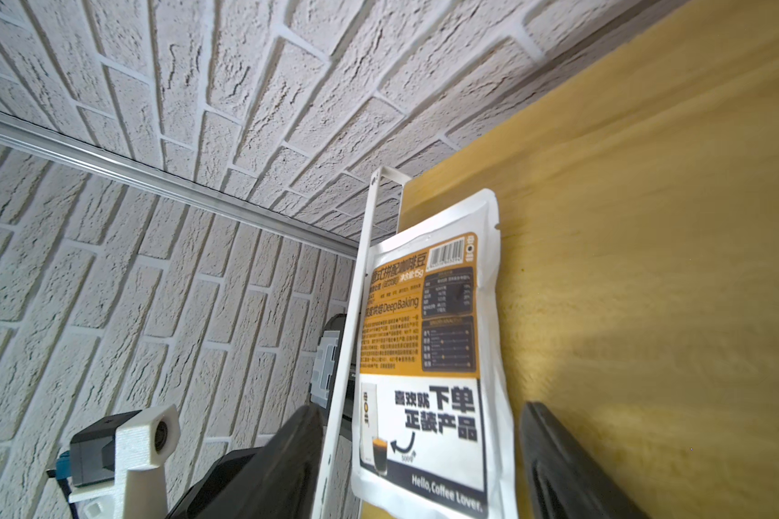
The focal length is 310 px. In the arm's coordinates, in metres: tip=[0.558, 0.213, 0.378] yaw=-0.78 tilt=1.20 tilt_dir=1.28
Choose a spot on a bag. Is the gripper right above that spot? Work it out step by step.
Bag: at (433, 419)
Where the gripper would land: (473, 424)
Offset right in the image ≈ -0.021 m
Offset up in the image ≈ 0.001 m
Image right, in the arm's axes = (cos(yaw), sin(yaw)) = (cos(-0.78), sin(-0.78)) = (0.711, -0.703)
Image up, in the arm's axes = (-sin(yaw), cos(yaw)) = (0.703, 0.711)
Move = offset right × image right + offset up × image up = -0.021 × (0.711, -0.703) + 0.001 × (0.703, 0.711) = (-0.014, 0.015) m
Target = tip + move = (0.558, 0.213) + (-0.014, 0.015) = (0.544, 0.228) m
Length of the move = √((-0.014)² + 0.015²) = 0.021 m
Lined up (within 0.02 m)? 0.021 ≥ 0.02, so no
